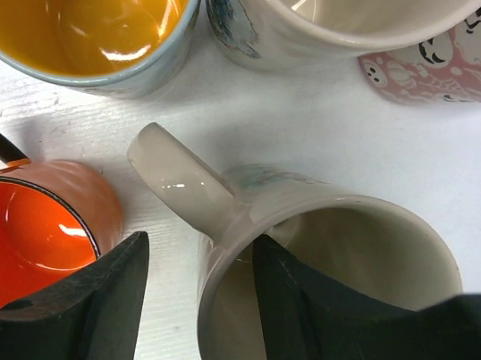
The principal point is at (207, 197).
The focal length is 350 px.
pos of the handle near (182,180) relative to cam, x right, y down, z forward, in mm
(-8, -6, 122)
